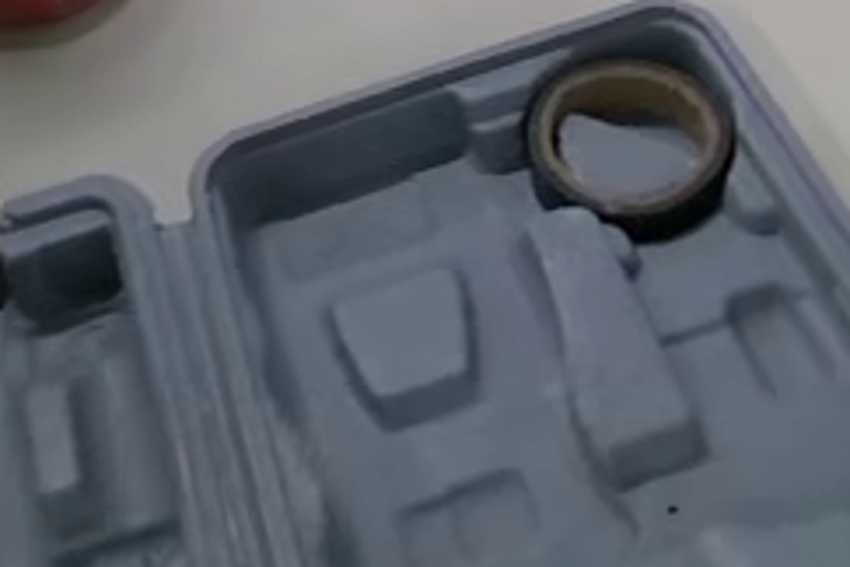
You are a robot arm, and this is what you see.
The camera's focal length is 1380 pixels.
> If the robot picked up the tape roll, which horizontal direction would it need to carry it to reach the tool case at (x=452, y=558)?
1. left
2. right
1
> Is the tape roll narrow enough for a 20 mm grip?
1. Yes
2. No
2
> When the tape roll is moved to the tool case at (x=452, y=558), is the motion up or down in the image?
1. up
2. down
2
